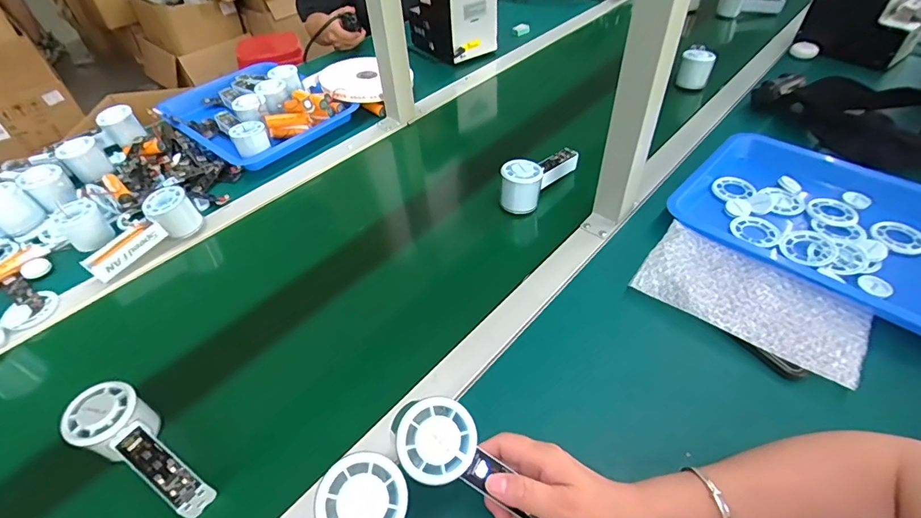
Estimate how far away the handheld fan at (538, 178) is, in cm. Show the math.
Edge pixels: (501, 184), (577, 167)
True size: about 11.5 cm
Size in the image = sqrt((577 - 501)^2 + (184 - 167)^2) = 78 px
Focal length: about 450 px
Depth = focal length * true size / size in the image = 450 * 11.5 / 78 = 66.3 cm
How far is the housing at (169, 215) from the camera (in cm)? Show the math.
Edge pixels: (156, 190), (189, 236)
True size: about 8.2 cm
Size in the image = sqrt((189 - 156)^2 + (236 - 190)^2) = 57 px
Depth = focal length * true size / size in the image = 450 * 8.2 / 57 = 64.7 cm
